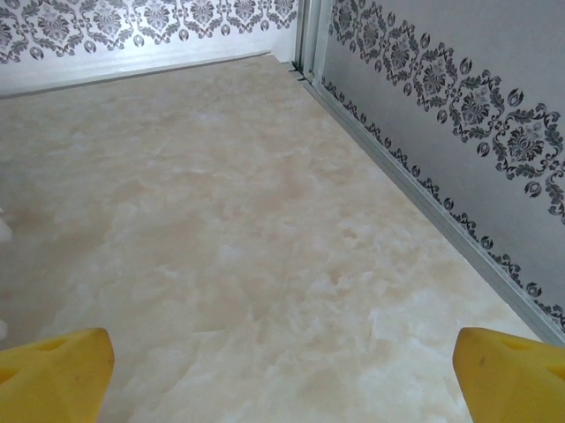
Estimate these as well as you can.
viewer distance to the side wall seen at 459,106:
34.4 centimetres
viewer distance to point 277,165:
37.1 centimetres
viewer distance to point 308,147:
39.2 centimetres
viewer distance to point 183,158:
37.0 centimetres
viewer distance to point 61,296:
26.0 centimetres
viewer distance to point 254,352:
24.1 centimetres
